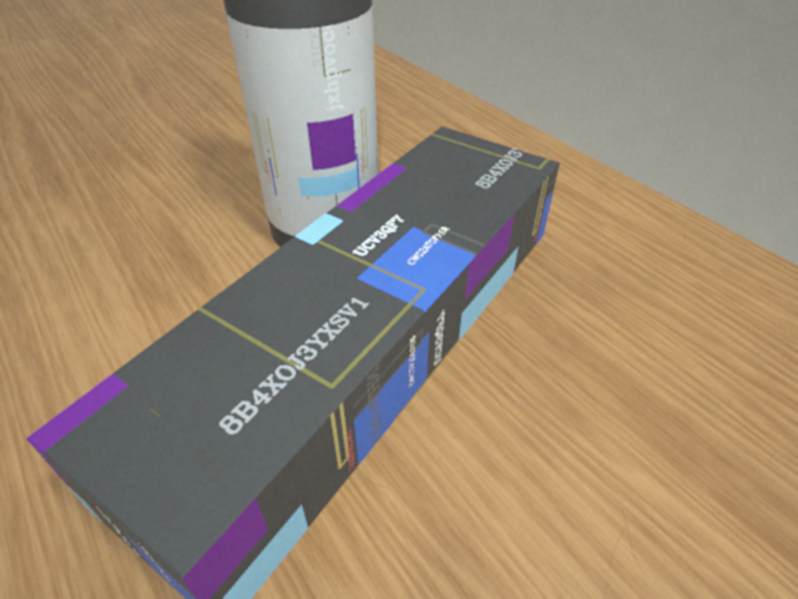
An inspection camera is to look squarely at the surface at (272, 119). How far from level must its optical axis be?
0°

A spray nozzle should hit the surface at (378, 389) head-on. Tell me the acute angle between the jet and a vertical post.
90°

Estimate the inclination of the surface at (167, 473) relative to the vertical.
90°

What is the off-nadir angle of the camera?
46°

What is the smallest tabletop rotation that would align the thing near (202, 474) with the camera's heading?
34°

